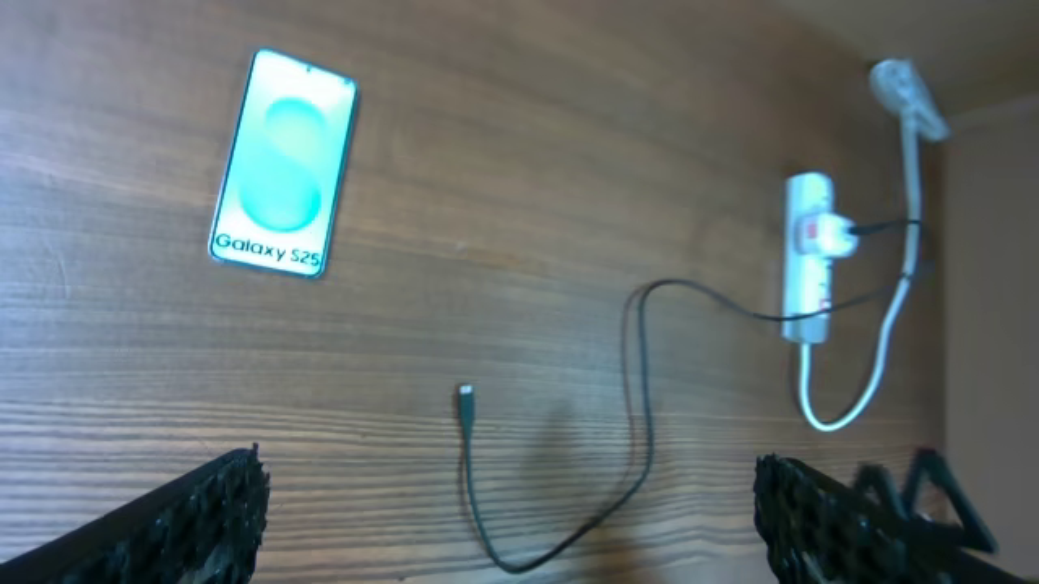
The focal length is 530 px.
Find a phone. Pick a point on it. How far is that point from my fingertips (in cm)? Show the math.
Where the fingertips would meet: pixel (515, 480), depth ≈ 9.5 cm
Phone: pixel (283, 177), depth ≈ 35.4 cm
Ahead = object depth - fingertip depth = 35.4 - 9.5 = 25.9 cm
Right of the fingertips ≈ -16.0 cm
Down from the fingertips ≈ -11.2 cm
Straight-line distance = sqrt(ahead^2 + right^2 + down^2) = sqrt(25.9^2 + (-16.0)^2 + (-11.2)^2) = 32.4 cm
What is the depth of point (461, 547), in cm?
40.7
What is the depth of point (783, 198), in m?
0.639
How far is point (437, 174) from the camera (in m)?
0.415
